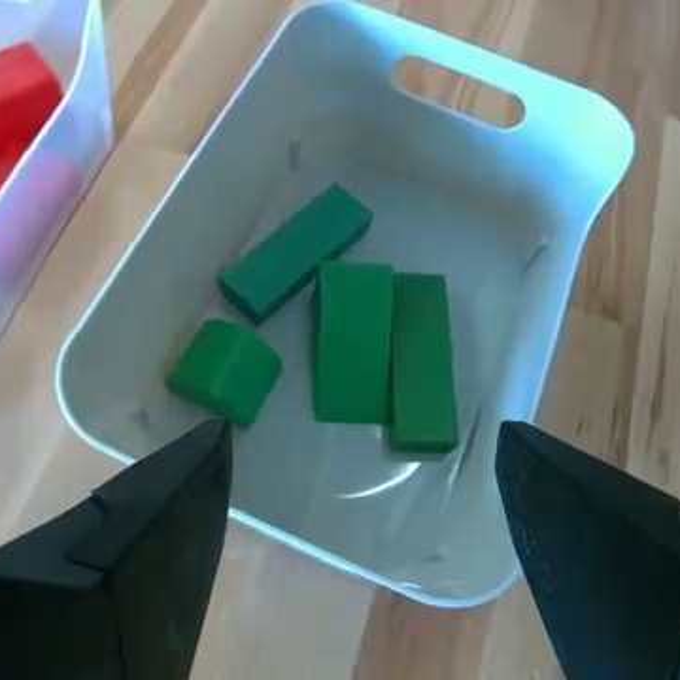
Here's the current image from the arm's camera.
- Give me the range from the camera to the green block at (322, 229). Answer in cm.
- The camera is 27.2 cm from the green block at (322, 229).
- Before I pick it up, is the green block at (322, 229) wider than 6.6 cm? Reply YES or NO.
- NO
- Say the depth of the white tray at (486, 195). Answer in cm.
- 29.0 cm or so.
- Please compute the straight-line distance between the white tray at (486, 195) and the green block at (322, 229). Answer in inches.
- Looks like 3.2 in.
